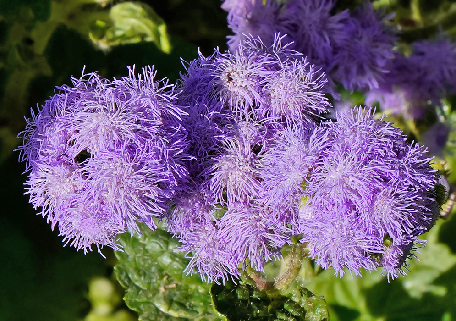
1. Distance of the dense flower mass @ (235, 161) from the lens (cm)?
9.8 centimeters.
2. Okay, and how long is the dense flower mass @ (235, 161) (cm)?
6.1 centimeters.
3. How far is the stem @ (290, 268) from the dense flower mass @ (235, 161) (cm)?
2.5 centimeters.
